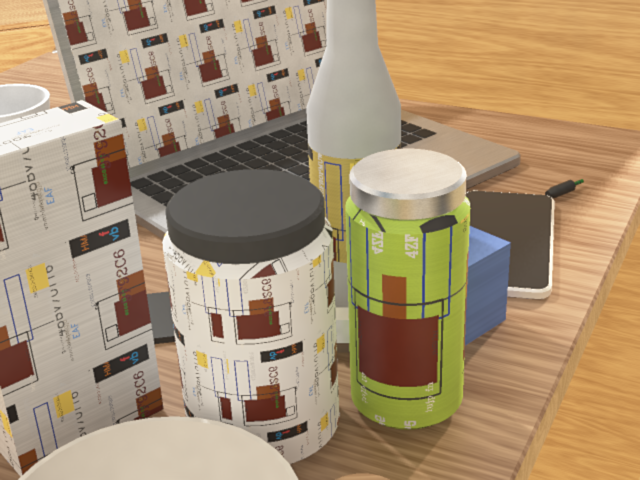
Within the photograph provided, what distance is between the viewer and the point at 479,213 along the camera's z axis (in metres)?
0.76

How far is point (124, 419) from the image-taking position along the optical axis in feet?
1.81

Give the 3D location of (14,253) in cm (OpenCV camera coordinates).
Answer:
(-14.9, 0.7, 46.8)

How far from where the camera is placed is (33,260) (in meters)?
0.48

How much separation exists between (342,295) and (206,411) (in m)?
0.17

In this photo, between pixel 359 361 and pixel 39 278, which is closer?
pixel 39 278

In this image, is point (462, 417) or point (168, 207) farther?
point (462, 417)

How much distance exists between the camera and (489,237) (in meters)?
0.62

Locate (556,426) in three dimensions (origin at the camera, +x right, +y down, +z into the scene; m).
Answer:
(0.311, 0.246, 1.267)

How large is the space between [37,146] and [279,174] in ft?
0.41

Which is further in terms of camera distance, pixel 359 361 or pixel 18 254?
pixel 359 361

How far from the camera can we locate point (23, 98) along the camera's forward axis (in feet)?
2.62

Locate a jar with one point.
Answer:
[255, 306]

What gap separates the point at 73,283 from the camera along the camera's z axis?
1.629 feet

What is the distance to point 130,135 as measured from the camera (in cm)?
82.6

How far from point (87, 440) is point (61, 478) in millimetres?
22

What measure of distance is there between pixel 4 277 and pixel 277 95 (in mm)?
486

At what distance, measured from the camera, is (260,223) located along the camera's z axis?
0.46 meters
